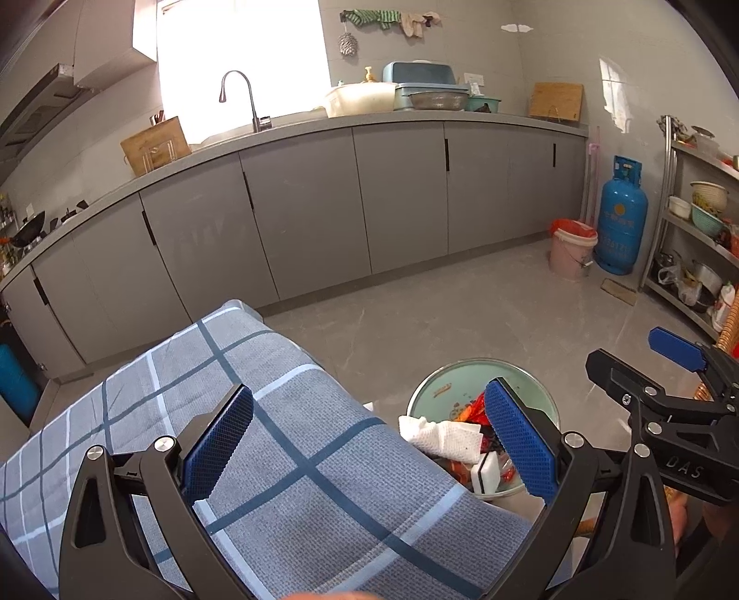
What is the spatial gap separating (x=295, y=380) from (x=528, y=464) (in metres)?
0.26

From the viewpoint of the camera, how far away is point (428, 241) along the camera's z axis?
4.240 feet

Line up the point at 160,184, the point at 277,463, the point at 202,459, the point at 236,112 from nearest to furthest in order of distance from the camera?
the point at 202,459 < the point at 277,463 < the point at 160,184 < the point at 236,112

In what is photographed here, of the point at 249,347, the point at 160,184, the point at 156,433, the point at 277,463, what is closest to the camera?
the point at 277,463

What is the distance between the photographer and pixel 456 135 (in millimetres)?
1043

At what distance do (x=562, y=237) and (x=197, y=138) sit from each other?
1.91m

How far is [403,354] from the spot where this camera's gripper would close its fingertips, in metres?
0.88

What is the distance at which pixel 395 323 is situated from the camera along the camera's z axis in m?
1.12

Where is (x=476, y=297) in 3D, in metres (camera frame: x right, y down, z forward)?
(0.483, -0.024, 1.185)

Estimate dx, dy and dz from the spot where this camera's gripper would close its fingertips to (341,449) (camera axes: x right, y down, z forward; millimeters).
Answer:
(-21, 93, 95)

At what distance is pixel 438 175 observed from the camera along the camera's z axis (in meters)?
1.13

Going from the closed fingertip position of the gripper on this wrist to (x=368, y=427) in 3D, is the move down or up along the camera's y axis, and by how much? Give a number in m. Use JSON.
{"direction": "down", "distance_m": 0.080}

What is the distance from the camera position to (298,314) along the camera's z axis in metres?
1.24

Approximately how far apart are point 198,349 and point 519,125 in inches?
62.32

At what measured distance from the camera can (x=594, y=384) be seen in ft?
2.32

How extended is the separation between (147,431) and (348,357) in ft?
2.60

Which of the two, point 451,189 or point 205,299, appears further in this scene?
point 451,189

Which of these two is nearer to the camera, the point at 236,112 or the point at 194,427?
the point at 194,427

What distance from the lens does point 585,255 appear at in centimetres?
107.4

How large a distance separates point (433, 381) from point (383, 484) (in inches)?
8.61

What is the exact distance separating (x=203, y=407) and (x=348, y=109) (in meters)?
1.07

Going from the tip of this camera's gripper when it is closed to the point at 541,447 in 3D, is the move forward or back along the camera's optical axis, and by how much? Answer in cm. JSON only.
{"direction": "back", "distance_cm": 6.7}

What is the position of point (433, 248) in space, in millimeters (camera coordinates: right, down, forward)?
(325, -260, 1322)

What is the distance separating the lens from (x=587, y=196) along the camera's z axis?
54.97 inches

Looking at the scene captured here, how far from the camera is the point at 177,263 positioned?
37.58 inches

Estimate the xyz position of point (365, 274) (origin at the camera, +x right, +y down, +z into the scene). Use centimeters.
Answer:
(-0.2, -12.8, 128.0)

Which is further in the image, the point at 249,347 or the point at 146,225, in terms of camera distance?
the point at 146,225
